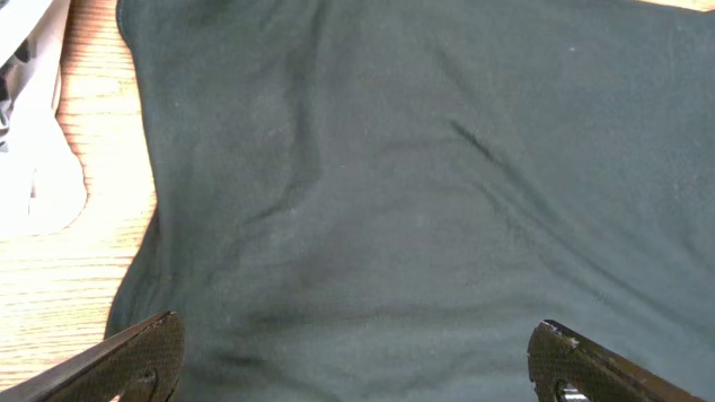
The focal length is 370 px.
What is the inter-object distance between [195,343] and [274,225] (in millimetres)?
104

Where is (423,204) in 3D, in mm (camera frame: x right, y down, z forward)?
(57, 3, 317)

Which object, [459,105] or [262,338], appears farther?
[459,105]

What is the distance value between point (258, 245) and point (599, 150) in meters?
0.34

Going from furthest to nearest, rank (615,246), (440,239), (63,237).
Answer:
(615,246) → (440,239) → (63,237)

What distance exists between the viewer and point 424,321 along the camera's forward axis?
12.27 inches

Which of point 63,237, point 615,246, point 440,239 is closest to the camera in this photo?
point 63,237

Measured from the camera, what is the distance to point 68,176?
9.33 inches

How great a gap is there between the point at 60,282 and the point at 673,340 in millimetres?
557

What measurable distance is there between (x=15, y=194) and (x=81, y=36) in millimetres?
122

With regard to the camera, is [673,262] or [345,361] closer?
[345,361]

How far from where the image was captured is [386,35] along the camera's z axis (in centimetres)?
31.6

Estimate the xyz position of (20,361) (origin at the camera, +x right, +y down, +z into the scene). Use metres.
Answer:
(-0.223, 0.107, 0.242)

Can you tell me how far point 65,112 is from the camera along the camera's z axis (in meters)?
0.26

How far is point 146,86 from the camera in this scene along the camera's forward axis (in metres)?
0.27

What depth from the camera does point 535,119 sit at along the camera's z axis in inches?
13.71

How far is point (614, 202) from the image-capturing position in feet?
1.20

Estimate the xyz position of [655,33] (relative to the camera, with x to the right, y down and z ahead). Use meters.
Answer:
(0.321, -0.180, 0.390)

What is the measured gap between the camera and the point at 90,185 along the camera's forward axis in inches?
10.10

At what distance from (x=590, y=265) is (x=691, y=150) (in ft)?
0.61

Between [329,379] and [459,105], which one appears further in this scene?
[459,105]

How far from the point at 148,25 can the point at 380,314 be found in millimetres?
286

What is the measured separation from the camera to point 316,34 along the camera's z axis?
0.988 feet
